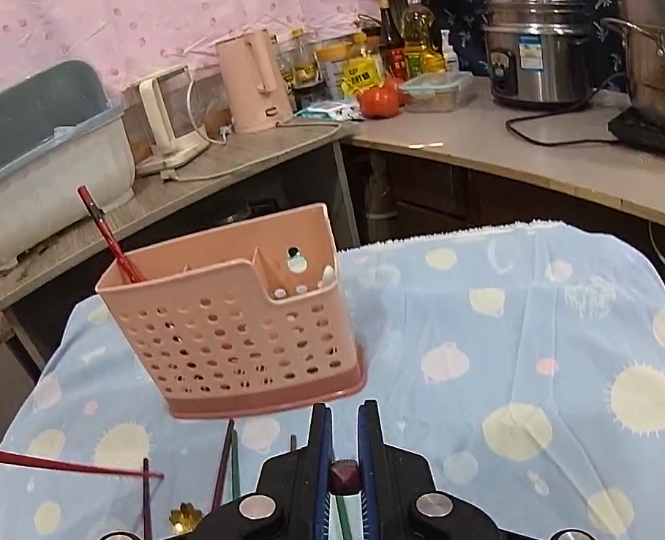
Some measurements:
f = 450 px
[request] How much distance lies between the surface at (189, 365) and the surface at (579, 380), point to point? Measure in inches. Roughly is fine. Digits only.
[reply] 13
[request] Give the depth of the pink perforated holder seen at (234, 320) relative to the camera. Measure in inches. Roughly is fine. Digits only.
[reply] 13
